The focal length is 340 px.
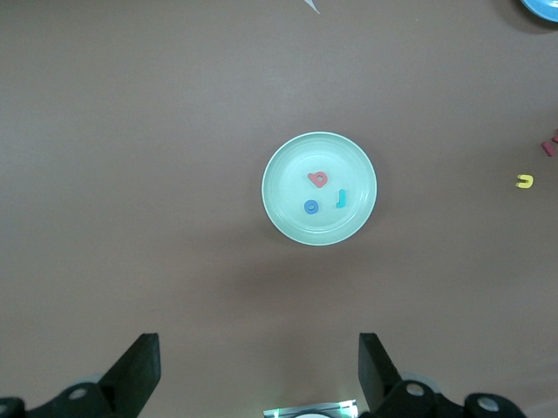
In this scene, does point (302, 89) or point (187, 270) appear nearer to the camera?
point (302, 89)

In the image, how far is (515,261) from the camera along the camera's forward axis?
2.060 feet

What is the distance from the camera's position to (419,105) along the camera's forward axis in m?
0.576

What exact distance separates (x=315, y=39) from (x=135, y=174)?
38.9 cm

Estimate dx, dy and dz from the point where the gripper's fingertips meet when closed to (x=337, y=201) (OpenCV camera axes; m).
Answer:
(0.111, -0.082, 0.440)

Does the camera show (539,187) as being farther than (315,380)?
No

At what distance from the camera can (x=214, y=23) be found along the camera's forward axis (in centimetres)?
55.4

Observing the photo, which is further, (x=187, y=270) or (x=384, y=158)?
(x=187, y=270)

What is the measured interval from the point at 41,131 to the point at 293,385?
67.6 cm

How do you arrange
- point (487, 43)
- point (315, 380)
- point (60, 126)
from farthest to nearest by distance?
point (315, 380), point (60, 126), point (487, 43)

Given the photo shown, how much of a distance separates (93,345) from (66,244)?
21.4cm

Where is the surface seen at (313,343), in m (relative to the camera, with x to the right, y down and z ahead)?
(0.063, 0.259, 0.667)

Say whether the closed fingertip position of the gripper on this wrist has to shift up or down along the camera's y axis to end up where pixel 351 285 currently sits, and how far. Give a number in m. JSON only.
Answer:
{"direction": "down", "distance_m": 0.075}

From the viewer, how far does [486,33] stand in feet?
1.809

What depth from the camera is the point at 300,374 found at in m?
0.681

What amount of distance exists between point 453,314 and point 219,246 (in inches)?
18.52

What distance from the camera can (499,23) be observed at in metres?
0.548

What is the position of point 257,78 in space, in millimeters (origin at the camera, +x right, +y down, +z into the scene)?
(-41, -227, 571)

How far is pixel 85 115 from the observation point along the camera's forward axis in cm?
58.6

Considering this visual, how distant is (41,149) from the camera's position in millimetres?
599

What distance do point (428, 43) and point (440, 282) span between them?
427 mm

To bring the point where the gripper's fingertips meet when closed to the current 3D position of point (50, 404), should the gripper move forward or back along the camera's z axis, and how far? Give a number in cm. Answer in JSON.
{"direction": "back", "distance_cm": 5.9}

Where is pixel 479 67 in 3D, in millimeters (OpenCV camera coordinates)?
(333, -244, 562)

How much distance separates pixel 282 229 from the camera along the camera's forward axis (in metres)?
0.598

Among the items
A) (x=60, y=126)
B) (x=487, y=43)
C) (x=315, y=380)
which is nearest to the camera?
(x=487, y=43)

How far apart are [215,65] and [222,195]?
0.222 metres

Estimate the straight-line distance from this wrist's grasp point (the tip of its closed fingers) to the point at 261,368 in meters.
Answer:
0.575
